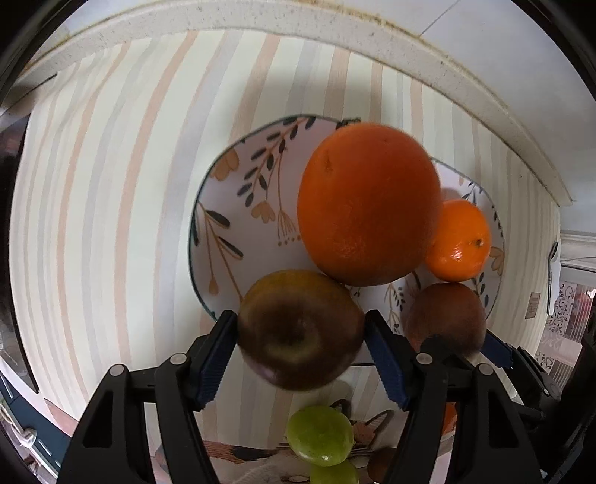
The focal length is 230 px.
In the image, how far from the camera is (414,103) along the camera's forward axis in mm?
164

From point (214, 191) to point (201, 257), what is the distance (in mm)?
38

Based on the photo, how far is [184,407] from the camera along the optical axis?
50mm

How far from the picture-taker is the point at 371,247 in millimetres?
90

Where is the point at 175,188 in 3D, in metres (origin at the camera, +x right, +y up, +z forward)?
(-0.086, 0.045, 0.139)

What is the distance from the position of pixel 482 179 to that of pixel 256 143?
0.792ft

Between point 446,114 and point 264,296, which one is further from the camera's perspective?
point 446,114

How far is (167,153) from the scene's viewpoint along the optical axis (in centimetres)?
13.5

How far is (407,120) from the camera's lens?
164mm

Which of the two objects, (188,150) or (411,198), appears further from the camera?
(188,150)

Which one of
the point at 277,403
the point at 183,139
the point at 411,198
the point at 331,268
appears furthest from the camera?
the point at 277,403

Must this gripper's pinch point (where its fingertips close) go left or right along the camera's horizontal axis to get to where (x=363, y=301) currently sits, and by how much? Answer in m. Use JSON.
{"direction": "right", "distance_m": 0.048}

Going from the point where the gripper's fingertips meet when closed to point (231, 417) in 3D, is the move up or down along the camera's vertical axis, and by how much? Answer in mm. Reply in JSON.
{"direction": "down", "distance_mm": 116}

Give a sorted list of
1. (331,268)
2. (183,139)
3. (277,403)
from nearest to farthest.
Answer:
1. (331,268)
2. (183,139)
3. (277,403)

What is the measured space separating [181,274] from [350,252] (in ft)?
0.385

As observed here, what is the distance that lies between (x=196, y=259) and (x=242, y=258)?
0.100 feet

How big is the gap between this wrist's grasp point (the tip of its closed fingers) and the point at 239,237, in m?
0.058

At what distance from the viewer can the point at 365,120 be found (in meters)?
0.158

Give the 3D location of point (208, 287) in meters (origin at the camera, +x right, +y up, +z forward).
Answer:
(-0.053, -0.020, 0.124)

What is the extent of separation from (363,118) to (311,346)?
6.67 inches

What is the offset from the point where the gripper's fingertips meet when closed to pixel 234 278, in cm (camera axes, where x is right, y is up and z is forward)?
(-4.0, 1.9, 0.7)

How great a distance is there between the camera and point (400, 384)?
0.212 ft

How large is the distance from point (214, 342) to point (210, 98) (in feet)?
0.543

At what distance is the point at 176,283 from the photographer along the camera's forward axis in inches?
5.70

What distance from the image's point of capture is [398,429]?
199 mm

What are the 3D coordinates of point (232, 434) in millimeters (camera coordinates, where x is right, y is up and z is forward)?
(-64, -177, 163)

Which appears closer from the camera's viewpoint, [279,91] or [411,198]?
[411,198]
